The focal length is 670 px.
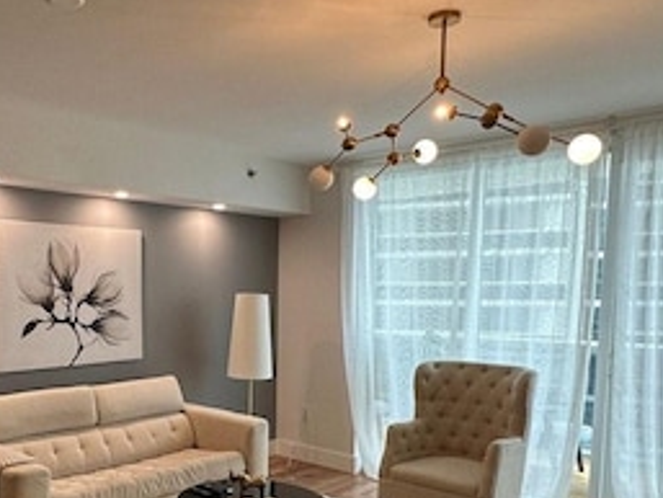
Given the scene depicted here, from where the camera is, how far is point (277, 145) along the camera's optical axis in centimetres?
502

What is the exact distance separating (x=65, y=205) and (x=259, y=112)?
1380 millimetres

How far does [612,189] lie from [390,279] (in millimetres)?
1540

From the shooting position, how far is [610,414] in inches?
179

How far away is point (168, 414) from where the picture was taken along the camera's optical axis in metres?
4.50

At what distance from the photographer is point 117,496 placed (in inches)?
131

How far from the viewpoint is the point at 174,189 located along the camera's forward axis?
14.9ft

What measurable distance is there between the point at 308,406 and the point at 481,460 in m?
1.88

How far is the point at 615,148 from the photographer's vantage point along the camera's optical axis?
466 cm

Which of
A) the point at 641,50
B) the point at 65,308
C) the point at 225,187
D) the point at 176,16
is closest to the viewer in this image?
the point at 176,16

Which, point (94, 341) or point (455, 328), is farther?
point (455, 328)

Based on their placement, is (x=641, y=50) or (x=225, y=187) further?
(x=225, y=187)

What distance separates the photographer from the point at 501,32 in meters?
3.05

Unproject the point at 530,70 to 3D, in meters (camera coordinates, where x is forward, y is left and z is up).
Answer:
(3.63, -0.87, 0.80)

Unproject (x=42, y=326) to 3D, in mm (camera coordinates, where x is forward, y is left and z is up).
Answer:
(3964, 1842, -485)

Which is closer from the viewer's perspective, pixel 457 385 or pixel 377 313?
pixel 457 385

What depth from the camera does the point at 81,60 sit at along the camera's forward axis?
2998mm

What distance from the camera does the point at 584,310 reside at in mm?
4642

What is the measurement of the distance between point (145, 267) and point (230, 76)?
189 cm

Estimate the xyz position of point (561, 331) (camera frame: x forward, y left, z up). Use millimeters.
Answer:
(4697, -1394, -572)

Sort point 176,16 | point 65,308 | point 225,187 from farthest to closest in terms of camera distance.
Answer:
point 225,187, point 65,308, point 176,16

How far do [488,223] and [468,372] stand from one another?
108cm

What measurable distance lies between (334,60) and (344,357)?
116 inches
